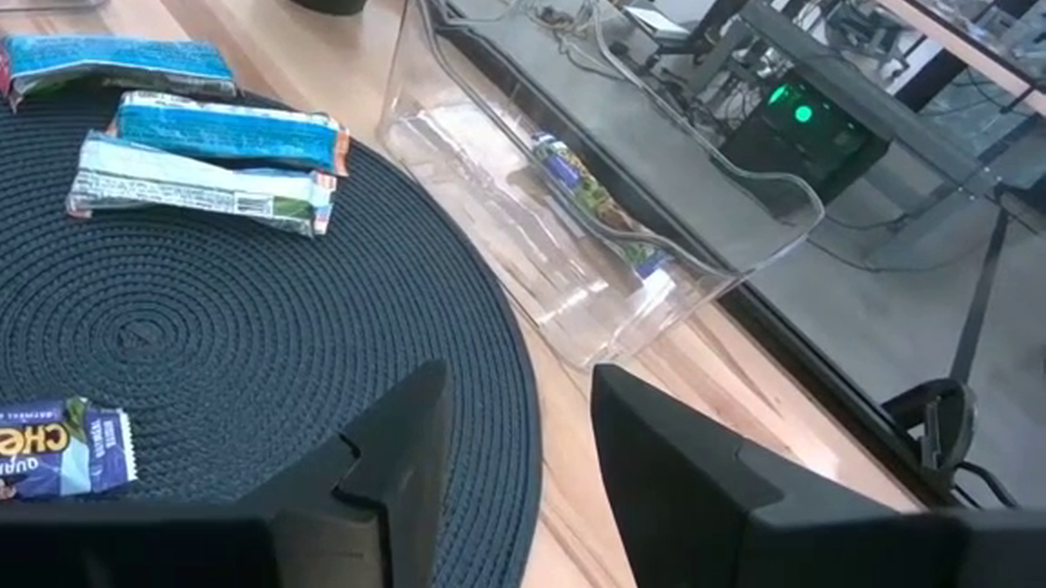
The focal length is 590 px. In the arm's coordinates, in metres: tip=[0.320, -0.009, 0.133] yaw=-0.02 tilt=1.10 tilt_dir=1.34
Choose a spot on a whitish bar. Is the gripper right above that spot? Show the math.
Whitish bar: at (202, 191)
Spot straight below the gripper: (332, 577)
Offset right in the picture: about -0.091 m
Offset up in the picture: about 0.159 m
Picture right, in the arm's axes = (cos(yaw), sin(yaw)) = (cos(-0.02), sin(-0.02)) = (1.000, -0.020)
Picture up, in the arm's axes = (-sin(yaw), cos(yaw)) = (0.020, 1.000)
Move = offset right * picture right + offset up * picture up = -0.091 * (1.000, -0.020) + 0.159 * (0.020, 1.000) = (-0.088, 0.161) m
Goal = tip + move = (0.320, -0.009) + (-0.088, 0.161) = (0.232, 0.152) m
Length of the move = sqrt((-0.088)^2 + 0.161^2) = 0.183 m
Lined up (within 0.02 m)? 0.183 >= 0.02, so no
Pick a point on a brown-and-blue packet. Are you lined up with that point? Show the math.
Brown-and-blue packet: at (2, 452)
Spot straight below the gripper: (332, 577)
Offset right in the picture: about -0.112 m
Offset up in the picture: about 0.021 m
Picture right, in the arm's axes = (cos(yaw), sin(yaw)) = (cos(-0.02), sin(-0.02)) = (1.000, -0.020)
Picture up, in the arm's axes = (-sin(yaw), cos(yaw)) = (0.020, 1.000)
Move = offset right * picture right + offset up * picture up = -0.112 * (1.000, -0.020) + 0.021 * (0.020, 1.000) = (-0.112, 0.023) m
Goal = tip + move = (0.320, -0.009) + (-0.112, 0.023) = (0.208, 0.014) m
Length of the move = sqrt((-0.112)^2 + 0.023^2) = 0.114 m
Lined up (within 0.02 m)? 0.114 >= 0.02, so no
